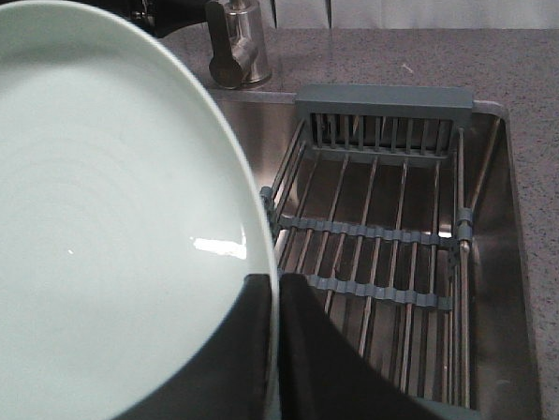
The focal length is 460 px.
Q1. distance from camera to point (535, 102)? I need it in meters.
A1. 0.485 meters

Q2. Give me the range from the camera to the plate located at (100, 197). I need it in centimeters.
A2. 16.7 centimeters

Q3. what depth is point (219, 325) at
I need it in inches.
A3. 3.6 inches

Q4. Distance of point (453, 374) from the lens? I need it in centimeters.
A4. 34.3 centimeters

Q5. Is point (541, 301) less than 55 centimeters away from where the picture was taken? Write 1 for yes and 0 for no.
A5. 1

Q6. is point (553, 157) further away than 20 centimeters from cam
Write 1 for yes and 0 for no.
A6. 1

